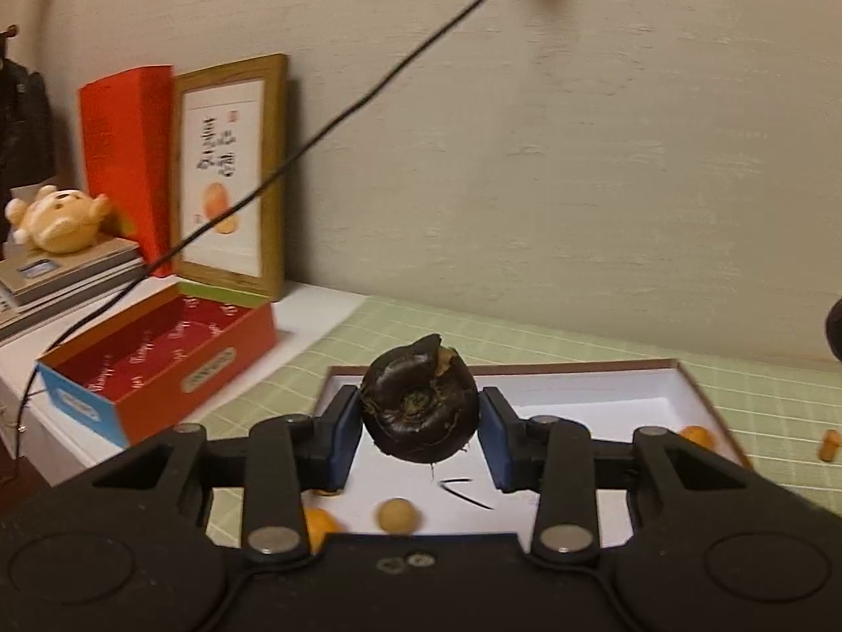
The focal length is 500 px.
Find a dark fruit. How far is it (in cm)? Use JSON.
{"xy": [417, 391], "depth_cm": 14.2}
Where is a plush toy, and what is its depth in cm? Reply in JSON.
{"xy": [62, 223], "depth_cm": 66.3}
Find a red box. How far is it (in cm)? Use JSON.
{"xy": [125, 109], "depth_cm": 68.0}
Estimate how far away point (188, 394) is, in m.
0.424
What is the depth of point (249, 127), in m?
0.635
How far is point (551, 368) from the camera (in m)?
0.429
